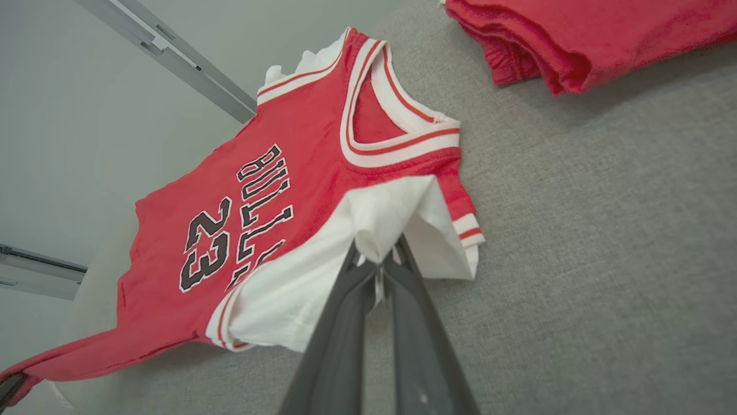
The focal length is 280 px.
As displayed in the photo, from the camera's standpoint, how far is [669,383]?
93mm

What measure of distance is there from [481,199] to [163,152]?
90.2 centimetres

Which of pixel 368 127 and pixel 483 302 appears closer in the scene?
pixel 483 302

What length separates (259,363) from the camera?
0.19 metres

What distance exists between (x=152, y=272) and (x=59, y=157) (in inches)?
29.67

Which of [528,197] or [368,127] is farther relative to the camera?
[368,127]

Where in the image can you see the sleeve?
(322,271)

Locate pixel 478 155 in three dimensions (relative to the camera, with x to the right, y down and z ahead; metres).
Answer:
(0.068, -0.031, 0.171)

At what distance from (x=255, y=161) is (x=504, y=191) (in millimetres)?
254

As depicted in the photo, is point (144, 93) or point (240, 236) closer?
point (240, 236)

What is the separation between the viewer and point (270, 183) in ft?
0.90

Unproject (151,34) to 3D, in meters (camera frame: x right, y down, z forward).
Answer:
(-0.438, -0.351, 0.557)

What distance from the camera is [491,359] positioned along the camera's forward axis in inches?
4.92

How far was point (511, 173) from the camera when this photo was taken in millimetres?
155

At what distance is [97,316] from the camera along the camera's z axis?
39.7cm

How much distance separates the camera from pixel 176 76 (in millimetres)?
629

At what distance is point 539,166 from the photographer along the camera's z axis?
0.488ft

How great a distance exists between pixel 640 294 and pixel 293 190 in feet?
0.75
